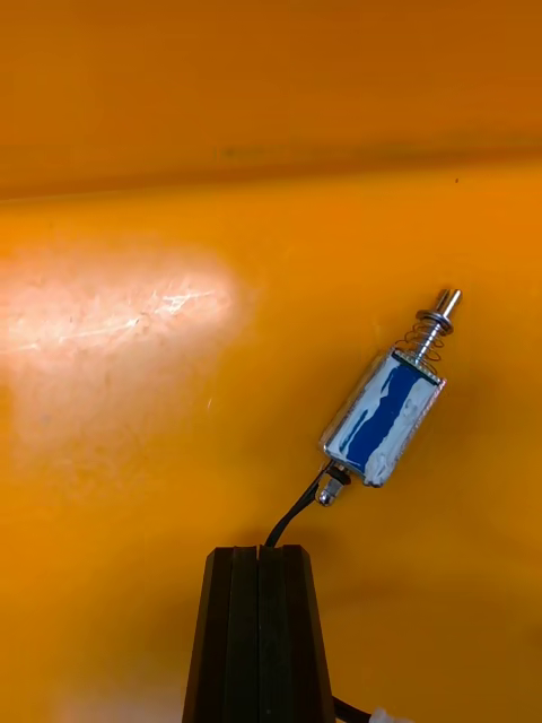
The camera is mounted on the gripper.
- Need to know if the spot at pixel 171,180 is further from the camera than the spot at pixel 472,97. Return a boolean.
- true
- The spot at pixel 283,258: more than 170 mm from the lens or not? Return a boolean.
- false
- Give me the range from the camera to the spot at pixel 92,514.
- From the lens, the spot at pixel 92,514 is about 115 mm away.
